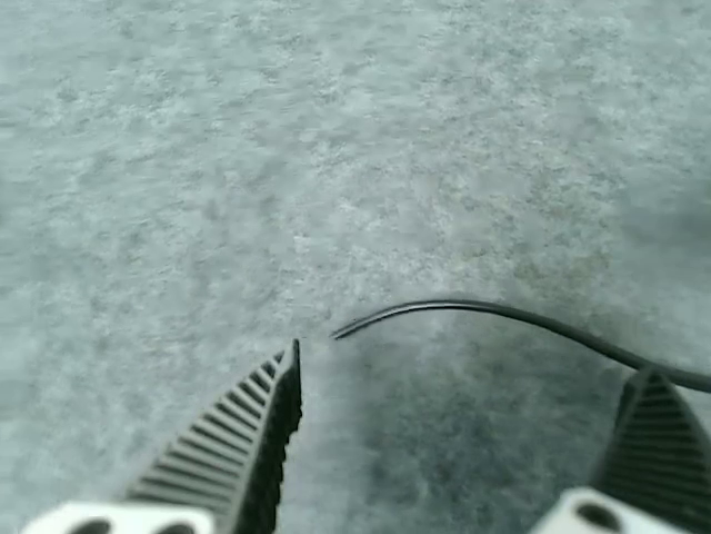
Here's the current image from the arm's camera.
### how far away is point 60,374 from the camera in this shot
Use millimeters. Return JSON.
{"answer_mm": 178}

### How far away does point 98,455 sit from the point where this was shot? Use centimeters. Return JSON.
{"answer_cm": 16.5}

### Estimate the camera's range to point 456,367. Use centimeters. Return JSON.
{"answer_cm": 16.6}

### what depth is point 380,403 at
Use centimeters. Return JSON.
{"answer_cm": 16.3}

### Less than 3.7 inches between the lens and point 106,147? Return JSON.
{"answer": false}

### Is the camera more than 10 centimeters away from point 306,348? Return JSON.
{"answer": true}

